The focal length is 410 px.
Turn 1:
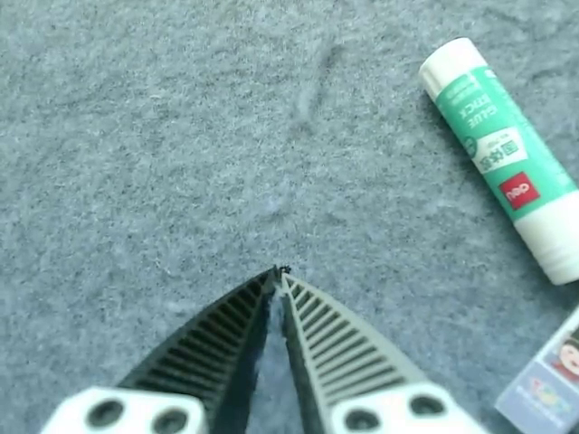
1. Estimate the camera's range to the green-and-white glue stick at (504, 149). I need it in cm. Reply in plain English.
Maybe 12.3 centimetres.
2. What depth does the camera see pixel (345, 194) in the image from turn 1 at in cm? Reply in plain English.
Around 15.1 centimetres.
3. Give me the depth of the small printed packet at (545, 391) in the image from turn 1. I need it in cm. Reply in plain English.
10.8 centimetres or so.
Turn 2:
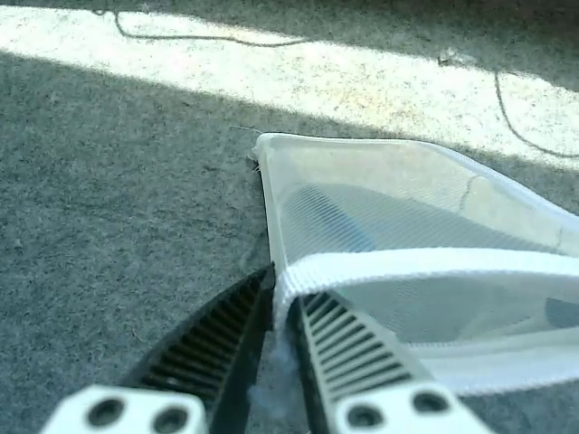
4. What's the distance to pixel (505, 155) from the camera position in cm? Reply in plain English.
The depth is 31.3 centimetres.
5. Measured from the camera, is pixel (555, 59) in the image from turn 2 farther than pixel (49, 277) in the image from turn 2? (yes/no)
Yes
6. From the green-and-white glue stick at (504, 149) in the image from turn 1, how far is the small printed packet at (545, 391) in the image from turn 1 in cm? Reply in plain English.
It's about 6.8 centimetres.
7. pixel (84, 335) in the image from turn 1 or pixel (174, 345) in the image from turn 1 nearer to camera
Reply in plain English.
Pixel (174, 345) in the image from turn 1 is in front.
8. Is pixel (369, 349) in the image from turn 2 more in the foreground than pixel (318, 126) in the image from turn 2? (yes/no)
Yes
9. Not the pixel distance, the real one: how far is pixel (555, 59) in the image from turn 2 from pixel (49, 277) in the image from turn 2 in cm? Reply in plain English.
Roughly 42.3 centimetres.
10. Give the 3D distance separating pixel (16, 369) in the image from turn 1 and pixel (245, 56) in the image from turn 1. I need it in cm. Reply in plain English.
About 16.2 centimetres, straight-line.
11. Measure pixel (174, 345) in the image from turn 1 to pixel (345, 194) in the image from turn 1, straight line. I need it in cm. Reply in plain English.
Best guess: 8.3 centimetres.
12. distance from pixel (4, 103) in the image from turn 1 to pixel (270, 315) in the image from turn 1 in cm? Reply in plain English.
About 18.3 centimetres, straight-line.
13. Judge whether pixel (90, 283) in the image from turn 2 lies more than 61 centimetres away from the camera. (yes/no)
No
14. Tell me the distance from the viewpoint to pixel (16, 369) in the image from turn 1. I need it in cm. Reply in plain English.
It's roughly 16.9 centimetres from the lens.
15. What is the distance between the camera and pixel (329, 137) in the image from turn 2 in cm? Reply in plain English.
31.0 centimetres or so.
